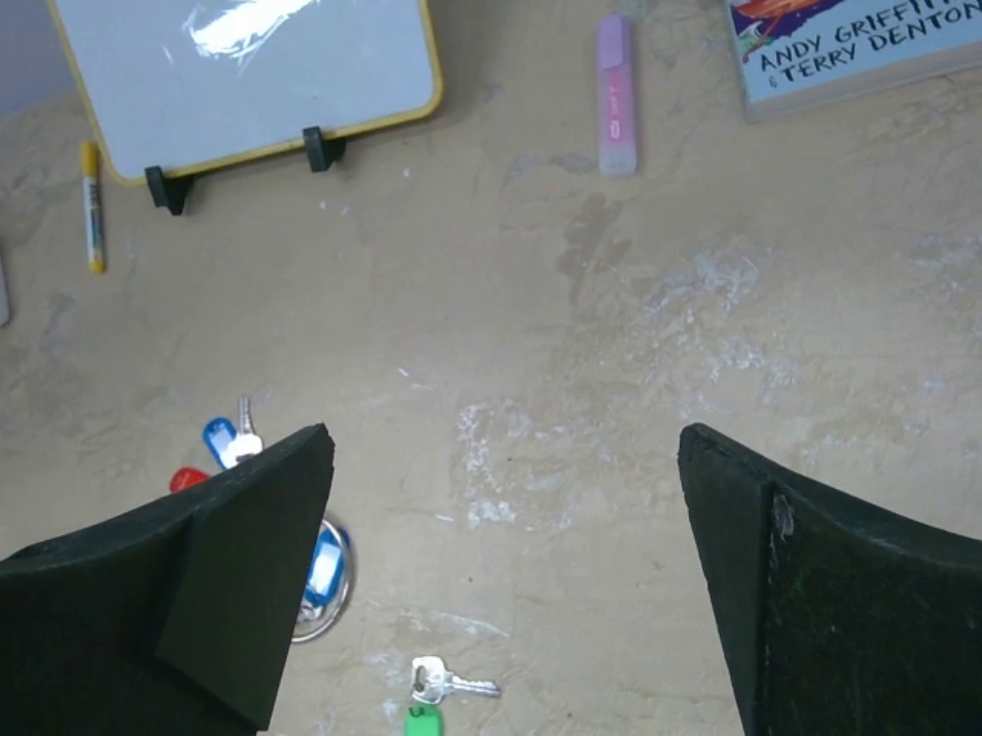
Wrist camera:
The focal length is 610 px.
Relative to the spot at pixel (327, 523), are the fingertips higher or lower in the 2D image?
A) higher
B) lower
A

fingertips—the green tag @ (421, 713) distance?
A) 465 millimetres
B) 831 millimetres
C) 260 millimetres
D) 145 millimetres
C

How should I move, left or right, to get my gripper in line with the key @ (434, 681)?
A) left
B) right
A

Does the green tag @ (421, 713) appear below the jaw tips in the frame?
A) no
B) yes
B

